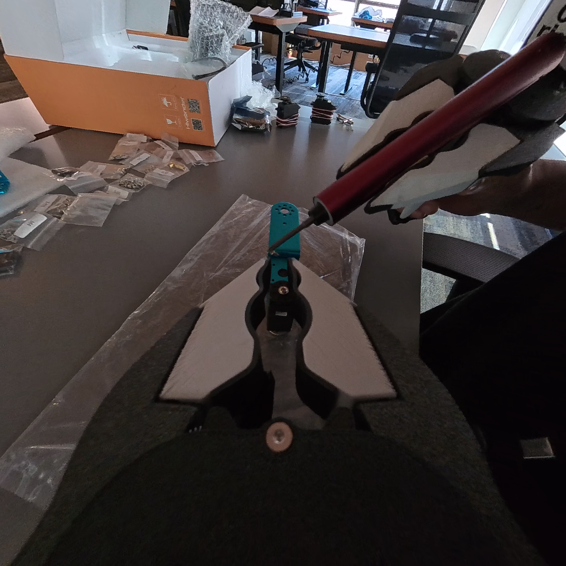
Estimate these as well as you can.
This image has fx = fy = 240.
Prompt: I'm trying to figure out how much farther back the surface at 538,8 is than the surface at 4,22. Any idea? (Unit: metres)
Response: ~2.660 meters.

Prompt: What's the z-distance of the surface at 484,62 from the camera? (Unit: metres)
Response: ~0.159 meters.

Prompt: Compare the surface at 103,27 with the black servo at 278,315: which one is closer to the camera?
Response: The black servo at 278,315.

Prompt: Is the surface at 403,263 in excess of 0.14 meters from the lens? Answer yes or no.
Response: Yes.

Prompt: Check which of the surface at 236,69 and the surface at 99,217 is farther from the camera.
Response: The surface at 236,69.

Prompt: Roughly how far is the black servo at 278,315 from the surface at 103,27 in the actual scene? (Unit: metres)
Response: ~0.701 meters.

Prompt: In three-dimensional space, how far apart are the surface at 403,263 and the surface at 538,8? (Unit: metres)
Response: ~5.310 meters.

